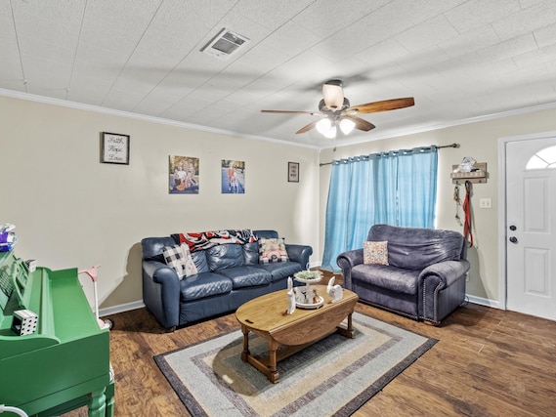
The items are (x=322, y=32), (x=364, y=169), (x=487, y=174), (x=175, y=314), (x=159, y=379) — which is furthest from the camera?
(x=364, y=169)

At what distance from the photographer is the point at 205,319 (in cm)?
337

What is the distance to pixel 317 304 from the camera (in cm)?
253

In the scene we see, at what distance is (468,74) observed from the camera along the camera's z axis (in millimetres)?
2442

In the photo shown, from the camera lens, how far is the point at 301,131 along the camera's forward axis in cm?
321

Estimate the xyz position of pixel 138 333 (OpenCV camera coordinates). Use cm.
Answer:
(-141, 126, 305)

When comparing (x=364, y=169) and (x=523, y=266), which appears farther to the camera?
(x=364, y=169)

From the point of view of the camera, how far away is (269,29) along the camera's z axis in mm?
1848

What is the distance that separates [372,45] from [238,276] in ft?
8.90

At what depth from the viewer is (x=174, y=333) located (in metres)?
3.04

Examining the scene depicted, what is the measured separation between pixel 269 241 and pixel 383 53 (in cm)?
292

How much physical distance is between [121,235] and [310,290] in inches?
96.3

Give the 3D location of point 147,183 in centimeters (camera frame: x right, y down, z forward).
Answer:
(-165, -32, 382)

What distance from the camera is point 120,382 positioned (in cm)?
224

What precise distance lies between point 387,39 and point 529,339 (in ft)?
10.0

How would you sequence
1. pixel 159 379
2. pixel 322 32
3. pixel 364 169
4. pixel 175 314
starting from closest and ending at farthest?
pixel 322 32 < pixel 159 379 < pixel 175 314 < pixel 364 169

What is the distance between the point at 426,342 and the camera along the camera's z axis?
2.73m

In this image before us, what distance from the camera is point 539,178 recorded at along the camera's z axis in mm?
3270

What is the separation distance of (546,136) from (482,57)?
1.85 m

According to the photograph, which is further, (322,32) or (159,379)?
(159,379)

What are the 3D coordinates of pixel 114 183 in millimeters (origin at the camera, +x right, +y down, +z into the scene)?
(-1934, -302, 3599)

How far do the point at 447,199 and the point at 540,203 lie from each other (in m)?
0.99

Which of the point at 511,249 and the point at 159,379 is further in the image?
the point at 511,249
